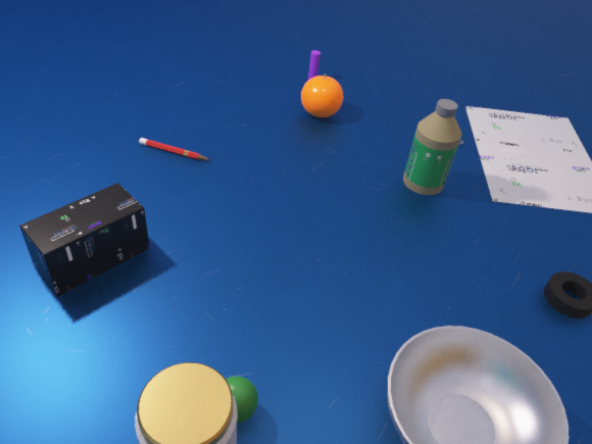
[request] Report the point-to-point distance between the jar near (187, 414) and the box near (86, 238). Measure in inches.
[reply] 11.6
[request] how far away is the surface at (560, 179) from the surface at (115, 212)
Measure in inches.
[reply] 28.9
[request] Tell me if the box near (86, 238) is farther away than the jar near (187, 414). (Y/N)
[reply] Y
